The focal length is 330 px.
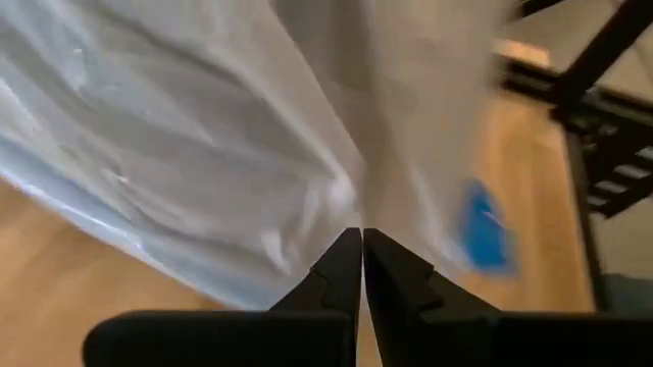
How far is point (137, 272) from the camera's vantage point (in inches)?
11.08

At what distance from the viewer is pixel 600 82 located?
49.4 cm

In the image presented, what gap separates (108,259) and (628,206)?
0.832 meters

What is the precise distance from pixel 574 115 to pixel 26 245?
2.359 ft

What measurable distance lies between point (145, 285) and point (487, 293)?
12.44 inches

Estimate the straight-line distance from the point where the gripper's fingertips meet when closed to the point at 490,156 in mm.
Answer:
407

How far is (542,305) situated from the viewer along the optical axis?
0.326 meters

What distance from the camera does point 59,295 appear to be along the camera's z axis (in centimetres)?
26.3

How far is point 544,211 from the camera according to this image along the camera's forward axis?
1.324 ft

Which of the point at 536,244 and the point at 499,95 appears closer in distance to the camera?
the point at 536,244

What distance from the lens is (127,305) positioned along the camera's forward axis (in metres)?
0.266

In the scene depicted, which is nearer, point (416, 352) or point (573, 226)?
point (416, 352)

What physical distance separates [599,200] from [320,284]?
77.2cm

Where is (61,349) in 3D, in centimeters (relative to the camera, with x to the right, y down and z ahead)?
(-19.7, 12.0, 24.2)

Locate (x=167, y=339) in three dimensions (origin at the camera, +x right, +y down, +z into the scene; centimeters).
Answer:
(-1.7, 1.6, 3.4)

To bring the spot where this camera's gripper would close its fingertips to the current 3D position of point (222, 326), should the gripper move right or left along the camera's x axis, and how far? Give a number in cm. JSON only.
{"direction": "left", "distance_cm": 2.1}

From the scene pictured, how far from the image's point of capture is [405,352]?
0.062 meters

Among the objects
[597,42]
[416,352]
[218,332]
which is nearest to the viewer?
[218,332]

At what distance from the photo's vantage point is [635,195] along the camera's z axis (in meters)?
0.600

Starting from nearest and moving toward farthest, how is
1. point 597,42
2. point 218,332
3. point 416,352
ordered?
1. point 218,332
2. point 416,352
3. point 597,42

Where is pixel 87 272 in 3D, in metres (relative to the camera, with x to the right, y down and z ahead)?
(-0.204, 0.073, 0.276)

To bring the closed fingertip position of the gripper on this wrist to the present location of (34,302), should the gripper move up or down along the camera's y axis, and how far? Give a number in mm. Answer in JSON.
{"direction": "down", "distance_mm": 72}

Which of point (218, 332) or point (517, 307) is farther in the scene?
point (517, 307)

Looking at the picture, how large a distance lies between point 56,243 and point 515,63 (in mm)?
679

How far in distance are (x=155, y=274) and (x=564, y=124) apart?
0.603 meters

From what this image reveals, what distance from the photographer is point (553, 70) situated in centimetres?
55.2

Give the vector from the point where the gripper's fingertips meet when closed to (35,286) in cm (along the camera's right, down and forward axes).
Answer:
(-24.7, 6.2, 15.4)
